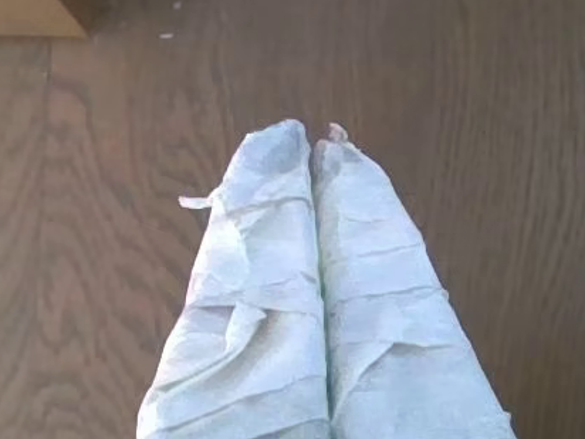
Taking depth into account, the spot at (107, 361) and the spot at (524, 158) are 0.326 m apart.
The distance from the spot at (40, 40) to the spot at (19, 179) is 0.100 m.
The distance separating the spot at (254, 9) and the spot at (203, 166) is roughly 0.118 m.
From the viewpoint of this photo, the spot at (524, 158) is 0.665 m away.
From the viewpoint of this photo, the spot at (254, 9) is 0.653 m away.
